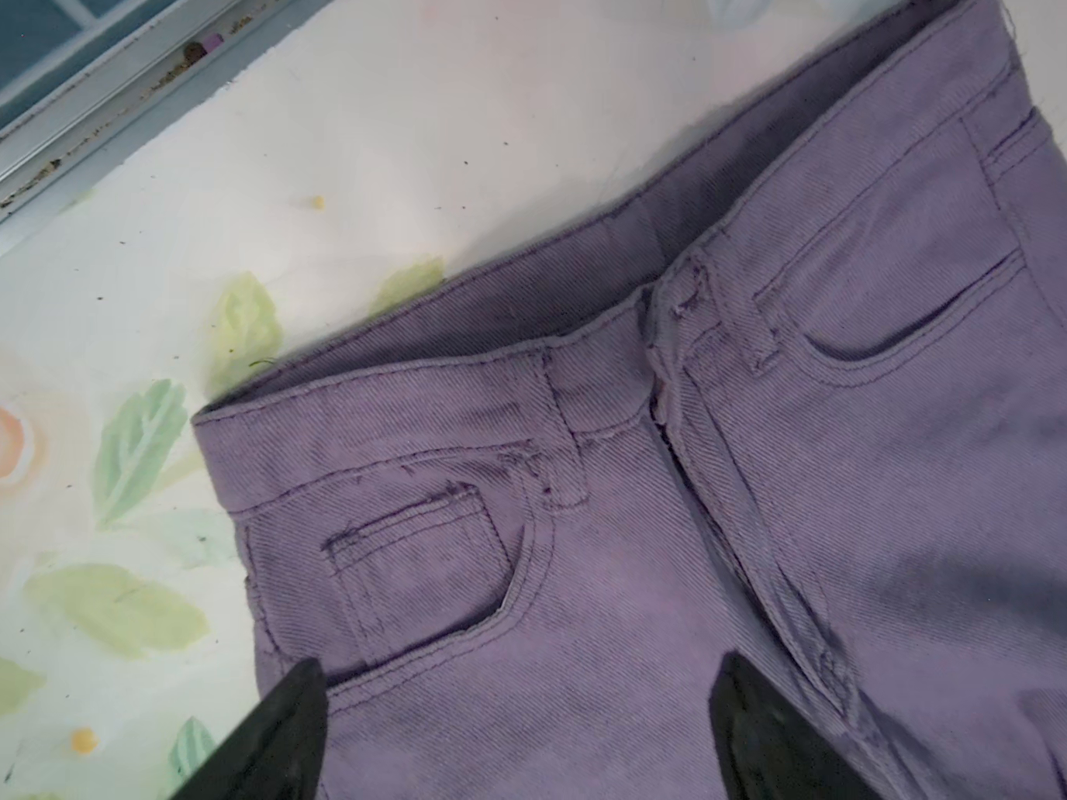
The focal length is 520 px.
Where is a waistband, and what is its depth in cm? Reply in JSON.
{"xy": [508, 359], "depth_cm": 17.2}
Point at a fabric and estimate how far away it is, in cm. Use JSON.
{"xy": [808, 423], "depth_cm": 21.2}
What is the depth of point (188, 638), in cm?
18.0
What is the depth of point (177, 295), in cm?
17.4
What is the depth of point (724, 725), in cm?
8.5
